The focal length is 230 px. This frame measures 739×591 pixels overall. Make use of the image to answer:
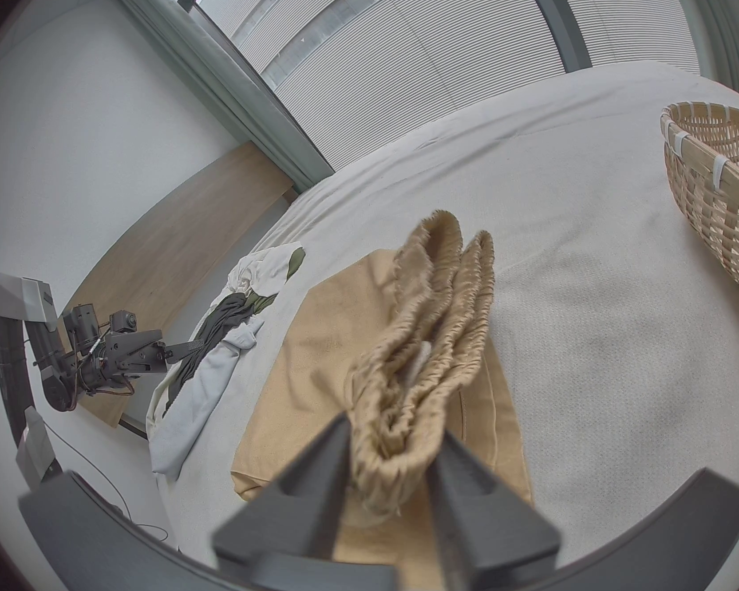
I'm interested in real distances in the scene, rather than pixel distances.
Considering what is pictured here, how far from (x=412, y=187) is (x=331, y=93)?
1037 mm

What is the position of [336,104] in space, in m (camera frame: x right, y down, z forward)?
(-0.187, -0.985, 0.977)

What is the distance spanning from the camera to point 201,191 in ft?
2.957

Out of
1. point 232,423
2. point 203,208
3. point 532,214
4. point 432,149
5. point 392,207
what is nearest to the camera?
point 532,214

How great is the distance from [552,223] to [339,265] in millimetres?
292

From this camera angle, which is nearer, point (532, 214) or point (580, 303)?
point (580, 303)

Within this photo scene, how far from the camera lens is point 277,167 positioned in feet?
4.066

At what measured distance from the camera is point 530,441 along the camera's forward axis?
3.60 inches

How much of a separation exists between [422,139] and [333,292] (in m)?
0.664

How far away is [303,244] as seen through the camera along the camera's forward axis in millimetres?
573

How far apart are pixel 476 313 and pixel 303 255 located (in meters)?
0.470

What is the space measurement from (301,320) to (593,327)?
253mm

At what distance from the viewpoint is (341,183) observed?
81.3cm

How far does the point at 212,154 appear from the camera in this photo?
1.026m

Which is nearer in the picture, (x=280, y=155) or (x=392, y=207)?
(x=392, y=207)

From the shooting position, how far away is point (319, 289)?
26.5 cm

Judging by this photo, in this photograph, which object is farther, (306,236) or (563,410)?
(306,236)

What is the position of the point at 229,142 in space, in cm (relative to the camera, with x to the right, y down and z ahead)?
(-86.1, -91.3, 110.9)

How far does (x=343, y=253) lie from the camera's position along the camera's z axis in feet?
1.268

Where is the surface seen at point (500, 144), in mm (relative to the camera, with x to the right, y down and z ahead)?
(220, -258, 310)

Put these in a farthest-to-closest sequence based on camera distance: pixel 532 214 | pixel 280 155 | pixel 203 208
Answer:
pixel 280 155
pixel 203 208
pixel 532 214

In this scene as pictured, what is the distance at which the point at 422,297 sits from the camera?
10.1 centimetres

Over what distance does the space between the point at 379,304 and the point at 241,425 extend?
25.8 centimetres
